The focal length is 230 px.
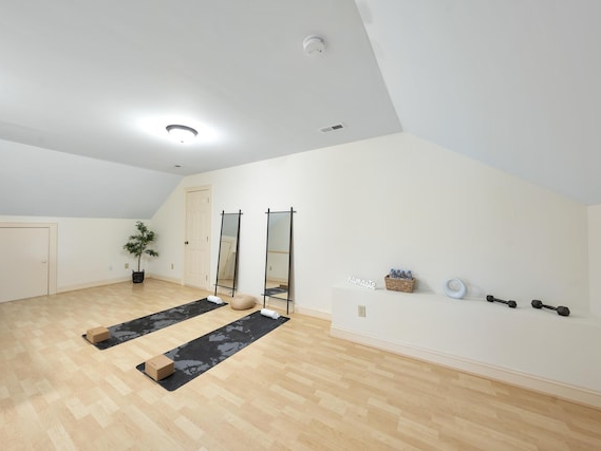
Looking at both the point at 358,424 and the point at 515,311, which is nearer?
the point at 358,424

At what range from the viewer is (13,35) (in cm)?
136

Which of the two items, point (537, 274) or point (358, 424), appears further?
point (537, 274)

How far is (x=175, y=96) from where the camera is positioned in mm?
2050

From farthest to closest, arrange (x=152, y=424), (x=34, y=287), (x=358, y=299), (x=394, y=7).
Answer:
1. (x=34, y=287)
2. (x=358, y=299)
3. (x=152, y=424)
4. (x=394, y=7)

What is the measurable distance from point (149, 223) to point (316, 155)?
16.0 feet

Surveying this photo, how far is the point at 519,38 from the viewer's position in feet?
3.13

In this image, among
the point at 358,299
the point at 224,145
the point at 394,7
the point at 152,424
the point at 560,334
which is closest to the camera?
the point at 394,7

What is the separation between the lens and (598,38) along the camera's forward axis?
80 cm

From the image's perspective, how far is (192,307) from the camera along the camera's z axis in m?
3.75

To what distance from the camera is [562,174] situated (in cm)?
180

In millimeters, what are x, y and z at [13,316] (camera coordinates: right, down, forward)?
(-4097, 1292, 3157)

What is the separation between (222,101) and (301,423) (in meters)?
2.68

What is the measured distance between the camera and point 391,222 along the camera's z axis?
2.92 meters

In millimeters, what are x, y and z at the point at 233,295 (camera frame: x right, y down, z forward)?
(-1273, 1319, 4336)

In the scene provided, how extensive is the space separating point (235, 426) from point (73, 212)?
5.25 metres

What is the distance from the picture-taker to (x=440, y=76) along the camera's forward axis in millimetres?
1495

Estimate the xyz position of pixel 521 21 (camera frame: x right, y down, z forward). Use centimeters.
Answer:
(82, -76, 89)

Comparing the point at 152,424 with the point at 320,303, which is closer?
the point at 152,424

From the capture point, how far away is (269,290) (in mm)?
3856

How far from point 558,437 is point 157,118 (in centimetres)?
418

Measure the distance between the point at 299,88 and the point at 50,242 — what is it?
5.43 meters

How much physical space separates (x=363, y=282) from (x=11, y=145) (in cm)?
508
